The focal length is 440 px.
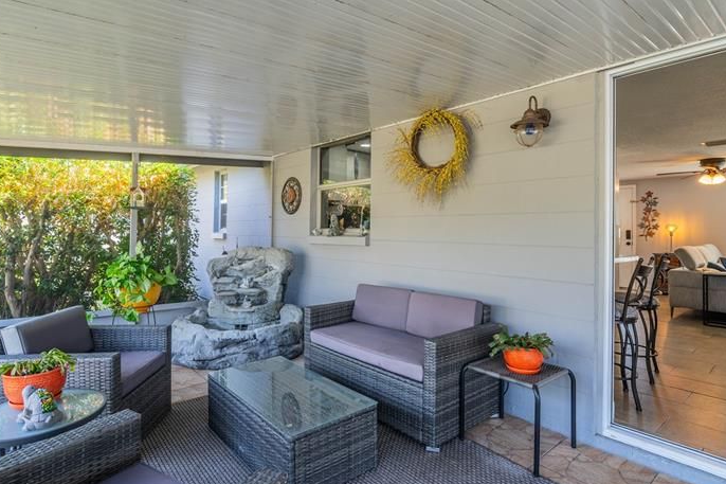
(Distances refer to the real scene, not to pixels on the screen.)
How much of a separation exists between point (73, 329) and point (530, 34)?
3.54 meters

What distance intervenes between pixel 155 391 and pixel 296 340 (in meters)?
1.88

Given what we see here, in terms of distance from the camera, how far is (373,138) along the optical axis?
4.59 m

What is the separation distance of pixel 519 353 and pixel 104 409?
7.76ft

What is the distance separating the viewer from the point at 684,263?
689cm

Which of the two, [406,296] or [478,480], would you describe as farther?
[406,296]

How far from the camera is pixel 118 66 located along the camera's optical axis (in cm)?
270

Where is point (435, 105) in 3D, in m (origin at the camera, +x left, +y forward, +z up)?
(-0.61, 3.68, 1.16)

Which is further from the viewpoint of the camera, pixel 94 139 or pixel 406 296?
pixel 94 139

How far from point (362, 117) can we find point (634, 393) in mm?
3142

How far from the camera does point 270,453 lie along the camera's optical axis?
2.39 meters

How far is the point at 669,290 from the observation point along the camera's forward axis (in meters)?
6.96

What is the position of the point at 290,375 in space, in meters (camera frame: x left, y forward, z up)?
(0.52, 3.15, -0.94)

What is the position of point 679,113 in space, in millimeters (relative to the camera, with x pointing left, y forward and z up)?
(-3018, 4197, 1230)

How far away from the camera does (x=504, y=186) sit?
11.2ft

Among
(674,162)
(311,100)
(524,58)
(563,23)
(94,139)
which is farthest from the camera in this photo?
(674,162)

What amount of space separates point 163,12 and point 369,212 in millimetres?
2993

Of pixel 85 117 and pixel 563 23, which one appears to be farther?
pixel 85 117

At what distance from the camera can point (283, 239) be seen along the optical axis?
6074 millimetres

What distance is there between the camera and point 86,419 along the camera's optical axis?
2044 mm

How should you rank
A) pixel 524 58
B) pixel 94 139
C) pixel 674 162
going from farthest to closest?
pixel 674 162 → pixel 94 139 → pixel 524 58

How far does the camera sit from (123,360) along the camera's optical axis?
3.13 m

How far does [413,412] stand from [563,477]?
0.92 meters
